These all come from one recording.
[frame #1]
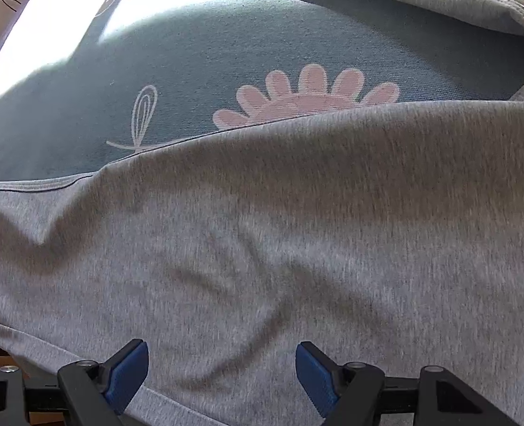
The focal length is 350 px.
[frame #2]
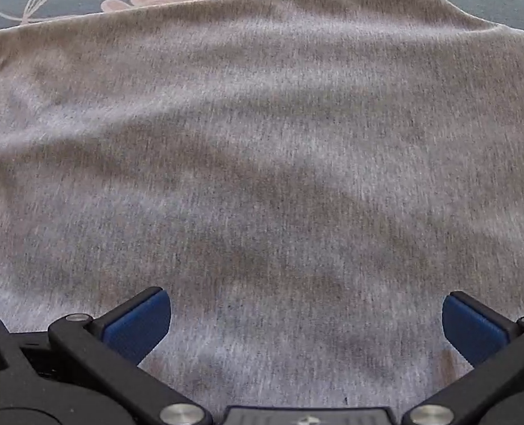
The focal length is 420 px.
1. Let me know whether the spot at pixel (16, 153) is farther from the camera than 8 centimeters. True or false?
true
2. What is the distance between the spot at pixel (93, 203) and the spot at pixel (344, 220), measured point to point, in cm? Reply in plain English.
distance from the spot at pixel (93, 203) to the spot at pixel (344, 220) is roughly 12.0 centimeters
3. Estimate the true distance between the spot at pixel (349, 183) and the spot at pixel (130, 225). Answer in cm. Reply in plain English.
In the real scene, the spot at pixel (349, 183) and the spot at pixel (130, 225) are separated by 10.1 centimeters, point to point.
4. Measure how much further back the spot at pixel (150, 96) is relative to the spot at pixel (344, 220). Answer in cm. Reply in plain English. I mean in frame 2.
Seen from the camera, the spot at pixel (150, 96) lies further off than the spot at pixel (344, 220) by about 5.1 centimeters.
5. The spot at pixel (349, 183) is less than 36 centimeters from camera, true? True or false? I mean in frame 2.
true
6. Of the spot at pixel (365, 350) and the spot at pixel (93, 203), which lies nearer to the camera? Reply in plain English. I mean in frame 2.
Of the spot at pixel (365, 350) and the spot at pixel (93, 203), the one in front from the camera's view is the spot at pixel (365, 350).
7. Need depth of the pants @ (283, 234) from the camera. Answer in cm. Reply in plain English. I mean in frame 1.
Relative to the camera, the pants @ (283, 234) sits at a depth of 20.1 centimeters.
